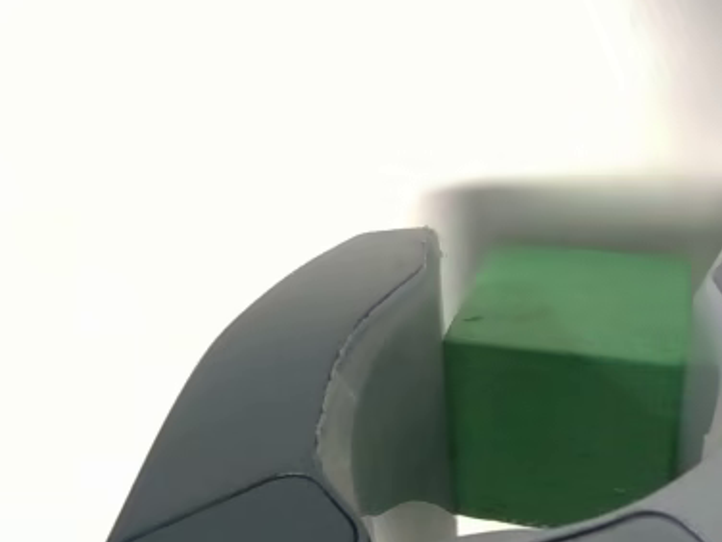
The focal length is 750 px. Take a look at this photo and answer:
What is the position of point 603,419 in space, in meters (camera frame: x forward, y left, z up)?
(0.112, -0.038, -0.023)

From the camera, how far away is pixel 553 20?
145 millimetres

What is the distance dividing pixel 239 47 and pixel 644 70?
3.44 inches

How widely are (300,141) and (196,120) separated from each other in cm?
2.7

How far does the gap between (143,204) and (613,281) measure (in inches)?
4.83

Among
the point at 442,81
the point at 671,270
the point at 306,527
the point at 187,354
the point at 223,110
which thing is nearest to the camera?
the point at 306,527

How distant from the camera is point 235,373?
0.300 feet

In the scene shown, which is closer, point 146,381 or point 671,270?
point 671,270

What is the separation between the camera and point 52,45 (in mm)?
189

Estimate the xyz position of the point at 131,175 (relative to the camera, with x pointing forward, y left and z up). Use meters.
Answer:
(0.197, 0.057, 0.024)

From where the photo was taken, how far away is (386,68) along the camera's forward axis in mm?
161

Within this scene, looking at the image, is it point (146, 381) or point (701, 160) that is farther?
point (146, 381)

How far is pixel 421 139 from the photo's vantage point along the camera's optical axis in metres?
0.165

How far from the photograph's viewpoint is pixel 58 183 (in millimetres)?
206

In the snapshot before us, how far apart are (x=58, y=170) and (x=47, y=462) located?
0.110m

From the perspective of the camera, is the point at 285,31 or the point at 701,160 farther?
the point at 285,31

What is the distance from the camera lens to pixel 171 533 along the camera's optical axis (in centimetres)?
7.2

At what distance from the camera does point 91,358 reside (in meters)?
0.231

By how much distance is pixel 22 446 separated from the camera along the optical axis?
262mm

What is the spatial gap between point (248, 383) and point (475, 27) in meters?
0.095

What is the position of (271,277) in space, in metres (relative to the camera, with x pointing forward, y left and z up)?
(0.195, 0.022, -0.002)

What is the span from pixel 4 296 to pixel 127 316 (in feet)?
0.139

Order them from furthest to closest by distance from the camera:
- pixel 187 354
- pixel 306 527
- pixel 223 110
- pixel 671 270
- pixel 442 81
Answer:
pixel 187 354 > pixel 223 110 > pixel 442 81 > pixel 671 270 > pixel 306 527
